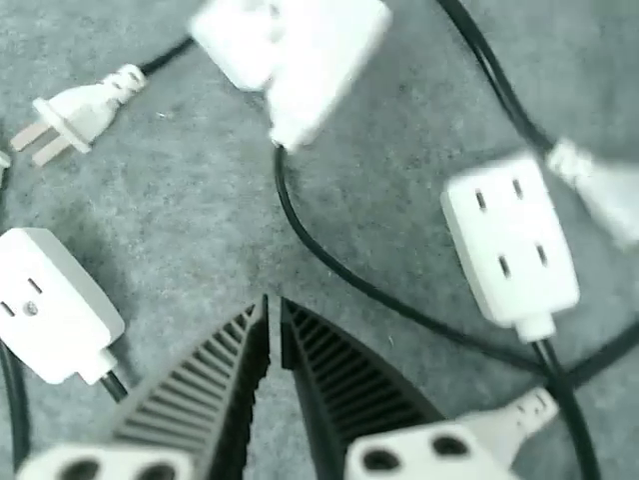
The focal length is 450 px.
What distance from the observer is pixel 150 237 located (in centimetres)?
17.4

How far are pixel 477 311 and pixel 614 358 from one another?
4.7 cm

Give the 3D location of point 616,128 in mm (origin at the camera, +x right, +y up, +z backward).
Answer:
(110, 41, -166)

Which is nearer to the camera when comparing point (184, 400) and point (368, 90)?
point (184, 400)

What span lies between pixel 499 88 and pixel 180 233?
0.438 ft

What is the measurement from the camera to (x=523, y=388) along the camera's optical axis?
0.509 ft

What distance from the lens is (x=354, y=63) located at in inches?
5.87

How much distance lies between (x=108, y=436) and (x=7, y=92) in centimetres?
17.6

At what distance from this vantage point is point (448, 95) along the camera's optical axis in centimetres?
17.3

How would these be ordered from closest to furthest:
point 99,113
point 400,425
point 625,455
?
point 400,425
point 625,455
point 99,113

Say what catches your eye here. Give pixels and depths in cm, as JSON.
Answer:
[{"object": "white single-socket outlet block", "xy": [53, 301], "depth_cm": 15.0}, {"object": "white two-prong plug", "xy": [73, 114], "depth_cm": 16.5}, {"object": "white two-socket outlet block", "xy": [509, 245], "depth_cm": 14.5}]

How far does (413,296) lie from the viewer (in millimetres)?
163

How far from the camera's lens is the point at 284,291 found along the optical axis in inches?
6.57

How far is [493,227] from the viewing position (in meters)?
0.147

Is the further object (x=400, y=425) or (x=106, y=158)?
(x=106, y=158)

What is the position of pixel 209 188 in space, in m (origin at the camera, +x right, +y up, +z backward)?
(-0.042, 0.020, -0.176)

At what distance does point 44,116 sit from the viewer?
0.162 meters

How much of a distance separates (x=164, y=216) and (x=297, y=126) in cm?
6.4
